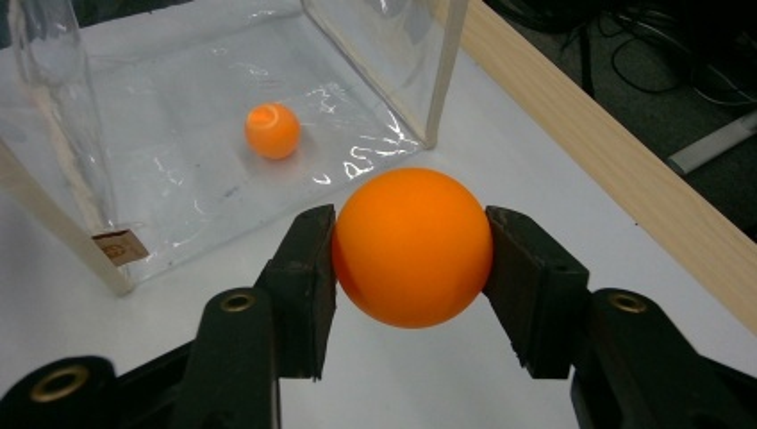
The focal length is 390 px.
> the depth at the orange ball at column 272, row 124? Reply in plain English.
The camera is separated from the orange ball at column 272, row 124 by 0.270 meters.
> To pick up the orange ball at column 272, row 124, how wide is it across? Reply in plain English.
The physical width of the orange ball at column 272, row 124 comes out to 0.037 meters.
